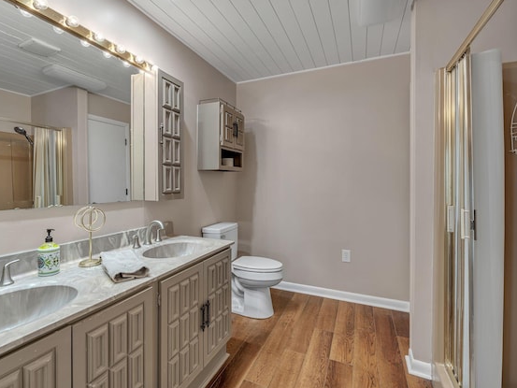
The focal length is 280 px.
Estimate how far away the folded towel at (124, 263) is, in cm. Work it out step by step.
Edge pixels: (103, 268), (143, 261)
Real size ≈ 18.3 cm
Size in pixels = √((143 − 103)² + (268 − 261)²) = 41 px
Depth = focal length × real size ÷ size in pixels = 280 × 18.3 ÷ 41 = 125.0 cm
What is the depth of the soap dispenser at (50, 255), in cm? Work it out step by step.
Edge pixels: (48, 228), (48, 276)
Real size ≈ 21.1 cm
Size in pixels = 276 − 228 = 48 px
Depth = focal length × real size ÷ size in pixels = 280 × 21.1 ÷ 48 = 123.1 cm
